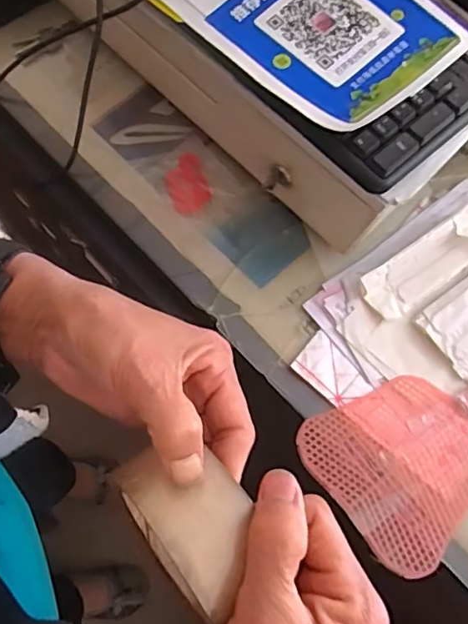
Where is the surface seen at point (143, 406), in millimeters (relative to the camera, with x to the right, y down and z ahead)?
(-40, 39, 229)

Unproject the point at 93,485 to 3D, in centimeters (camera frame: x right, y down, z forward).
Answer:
(-29.9, 35.7, 112.8)

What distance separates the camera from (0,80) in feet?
1.664

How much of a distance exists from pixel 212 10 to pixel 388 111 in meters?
0.156

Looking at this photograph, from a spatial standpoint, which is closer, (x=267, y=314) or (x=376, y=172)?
(x=376, y=172)

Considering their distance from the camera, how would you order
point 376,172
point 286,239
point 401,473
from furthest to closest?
point 286,239, point 401,473, point 376,172

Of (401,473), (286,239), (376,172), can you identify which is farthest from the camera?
(286,239)

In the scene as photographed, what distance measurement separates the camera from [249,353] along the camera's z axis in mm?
478

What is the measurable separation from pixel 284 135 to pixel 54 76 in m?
0.430

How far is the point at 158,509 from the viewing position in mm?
238

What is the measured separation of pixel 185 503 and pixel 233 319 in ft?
0.832

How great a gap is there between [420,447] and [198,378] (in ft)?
0.901

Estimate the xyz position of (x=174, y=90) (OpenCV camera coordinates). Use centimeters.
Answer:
(-5.9, -21.4, 50.8)

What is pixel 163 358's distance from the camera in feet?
0.794

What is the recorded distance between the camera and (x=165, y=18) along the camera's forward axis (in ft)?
1.383

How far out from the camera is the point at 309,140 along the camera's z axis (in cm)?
40.9

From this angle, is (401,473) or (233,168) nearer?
(401,473)

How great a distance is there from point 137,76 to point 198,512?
0.452 metres

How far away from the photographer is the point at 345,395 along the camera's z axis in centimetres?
47.7

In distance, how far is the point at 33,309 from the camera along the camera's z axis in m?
0.251

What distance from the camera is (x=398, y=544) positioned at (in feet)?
1.487

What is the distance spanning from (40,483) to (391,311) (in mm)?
716
